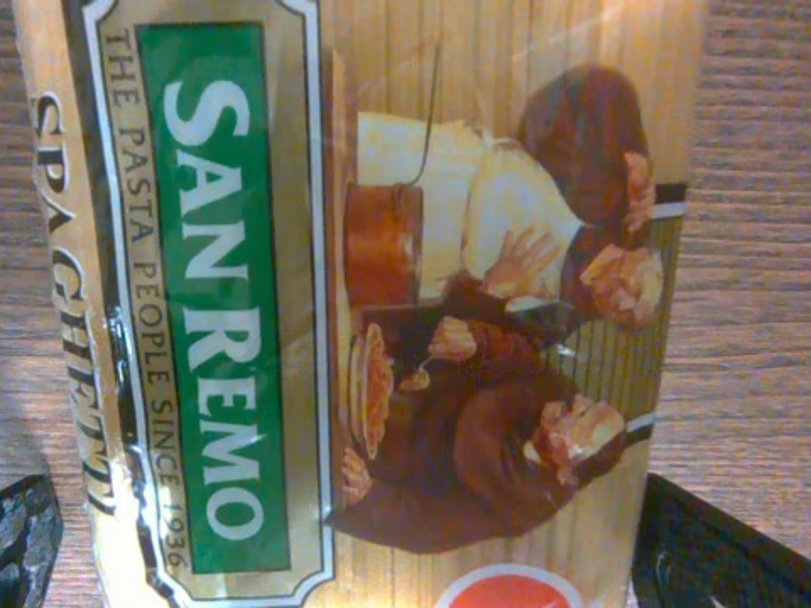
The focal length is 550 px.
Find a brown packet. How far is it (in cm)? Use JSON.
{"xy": [359, 184], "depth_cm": 5.9}
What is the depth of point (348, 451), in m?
0.067
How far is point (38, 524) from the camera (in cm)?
7.7
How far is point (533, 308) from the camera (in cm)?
6.2
